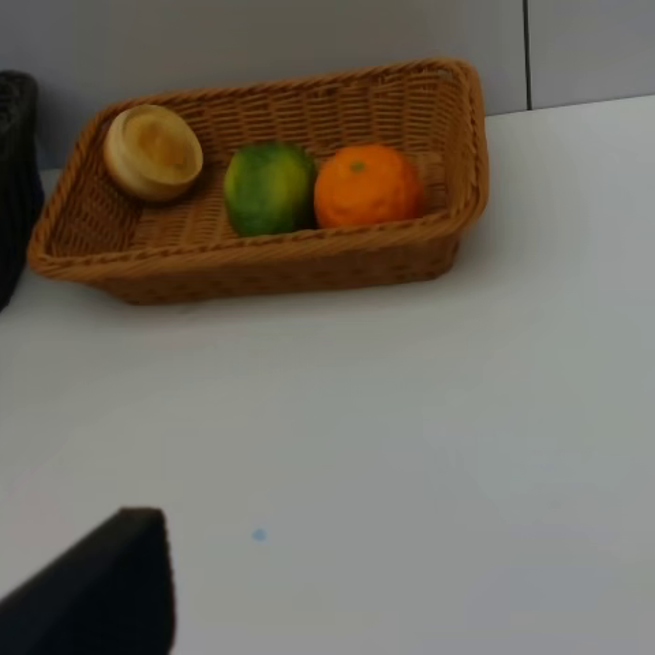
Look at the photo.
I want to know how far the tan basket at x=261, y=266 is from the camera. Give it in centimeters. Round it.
53 centimeters
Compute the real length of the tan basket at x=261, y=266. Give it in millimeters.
302 millimeters
